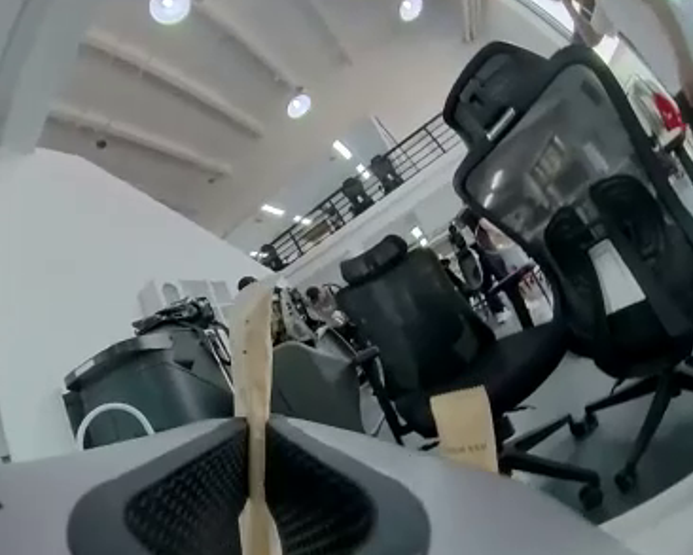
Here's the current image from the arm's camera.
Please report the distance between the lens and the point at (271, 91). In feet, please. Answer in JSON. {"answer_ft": 16.7}
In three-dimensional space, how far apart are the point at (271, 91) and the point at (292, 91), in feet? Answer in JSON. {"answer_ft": 1.5}
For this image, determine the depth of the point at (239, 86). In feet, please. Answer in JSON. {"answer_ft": 15.2}
